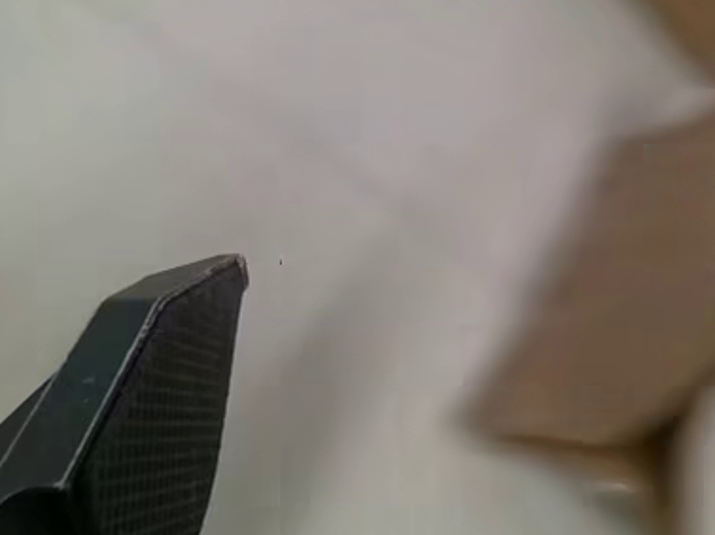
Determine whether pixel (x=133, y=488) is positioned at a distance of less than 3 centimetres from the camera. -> Nope
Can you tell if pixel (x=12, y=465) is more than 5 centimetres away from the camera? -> Yep
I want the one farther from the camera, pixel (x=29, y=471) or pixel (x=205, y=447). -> Pixel (x=205, y=447)
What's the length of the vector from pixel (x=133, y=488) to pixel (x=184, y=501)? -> 1.2 centimetres
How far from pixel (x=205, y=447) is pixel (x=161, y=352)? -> 1.8 centimetres
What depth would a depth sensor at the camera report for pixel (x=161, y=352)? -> 7.3 centimetres
